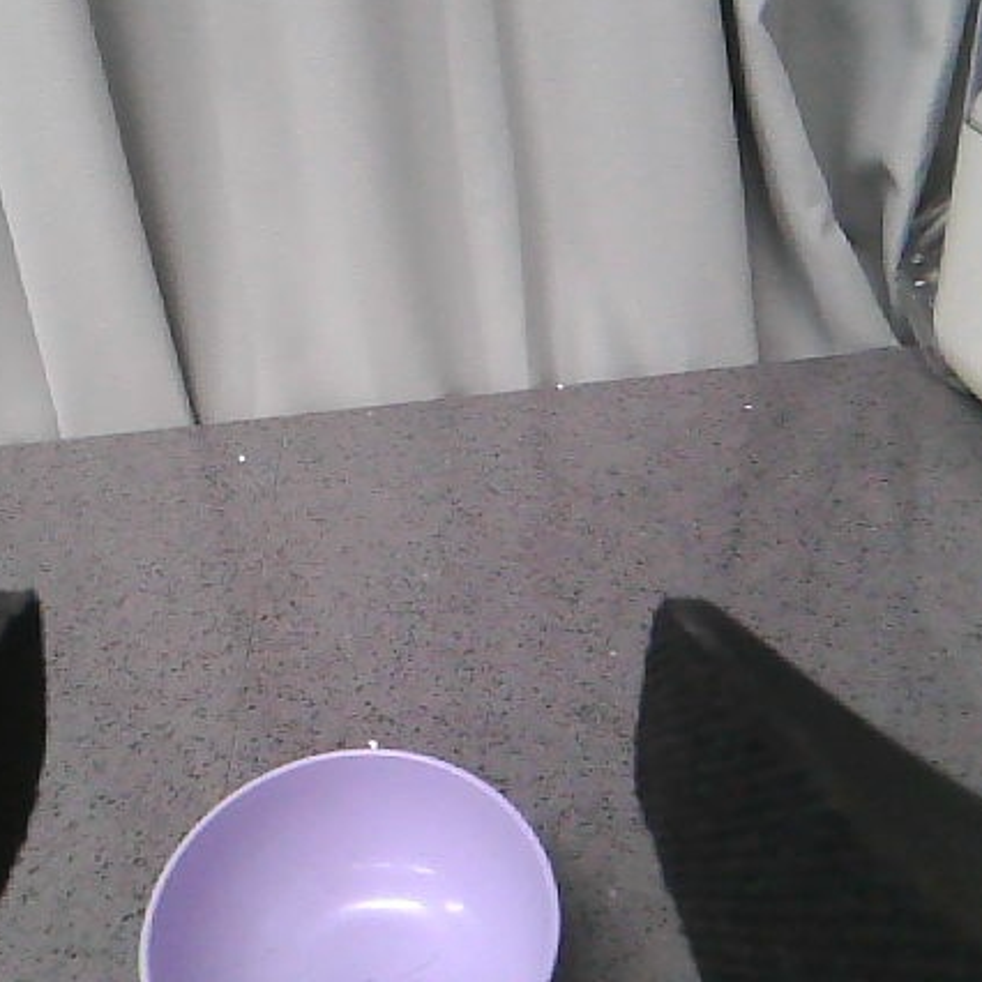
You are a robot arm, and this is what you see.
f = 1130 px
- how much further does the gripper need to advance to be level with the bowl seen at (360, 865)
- Approximately 225 mm.
